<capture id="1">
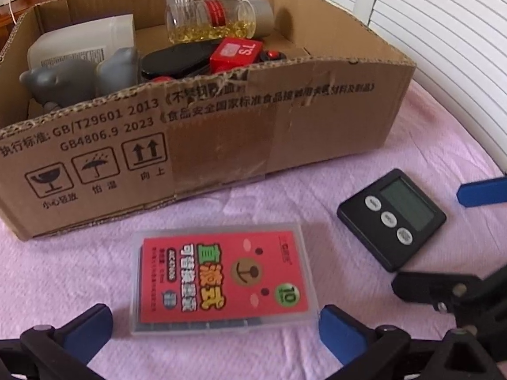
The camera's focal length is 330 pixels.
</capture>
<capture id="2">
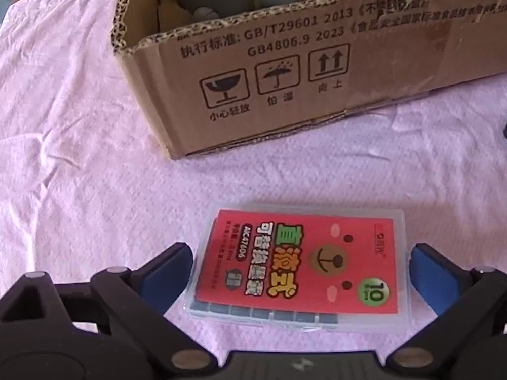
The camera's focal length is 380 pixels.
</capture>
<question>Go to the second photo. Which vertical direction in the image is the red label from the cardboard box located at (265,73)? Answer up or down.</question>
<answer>down</answer>
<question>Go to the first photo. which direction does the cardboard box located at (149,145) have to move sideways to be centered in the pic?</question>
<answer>right</answer>
